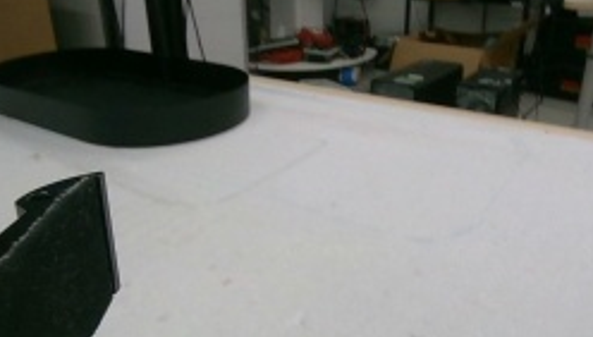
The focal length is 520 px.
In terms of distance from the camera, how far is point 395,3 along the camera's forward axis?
324.0 cm

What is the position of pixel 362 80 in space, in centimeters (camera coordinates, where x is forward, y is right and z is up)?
(297.1, 37.7, 50.5)

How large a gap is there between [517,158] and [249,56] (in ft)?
8.567

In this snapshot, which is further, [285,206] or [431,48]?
[431,48]

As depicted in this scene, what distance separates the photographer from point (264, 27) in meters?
3.066

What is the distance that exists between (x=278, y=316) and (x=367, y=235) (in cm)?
7.4

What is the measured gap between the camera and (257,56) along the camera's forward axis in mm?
2878

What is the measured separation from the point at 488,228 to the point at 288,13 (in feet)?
9.387

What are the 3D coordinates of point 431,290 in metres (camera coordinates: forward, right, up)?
(0.221, 0.058, -0.052)

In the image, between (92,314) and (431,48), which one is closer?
(92,314)

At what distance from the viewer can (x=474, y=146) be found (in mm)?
368

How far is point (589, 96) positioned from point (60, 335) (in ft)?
5.881

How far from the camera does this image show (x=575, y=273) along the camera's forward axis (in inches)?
8.99

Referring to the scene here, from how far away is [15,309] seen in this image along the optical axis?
6.2 cm

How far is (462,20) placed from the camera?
3.018 metres

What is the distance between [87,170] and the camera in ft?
1.154

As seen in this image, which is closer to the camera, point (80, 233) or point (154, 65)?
point (80, 233)

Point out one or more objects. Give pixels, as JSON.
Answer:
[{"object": "tray", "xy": [115, 101]}]
